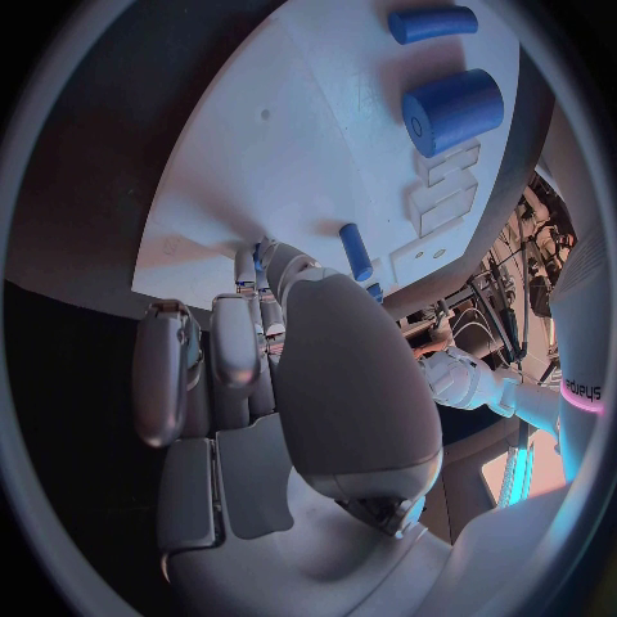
Question: What's the depth to the pin at pixel (355, 252) in cm? Format: JSON
Answer: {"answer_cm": 12.6}

Question: The spot at (305, 237): more than 8.2 cm from the lens or not? Format: JSON
Answer: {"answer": true}

Question: Work out how far the spot at (388, 261) is from the camera's viewpoint. Report lengths in cm. Format: JSON
Answer: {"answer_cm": 22.2}

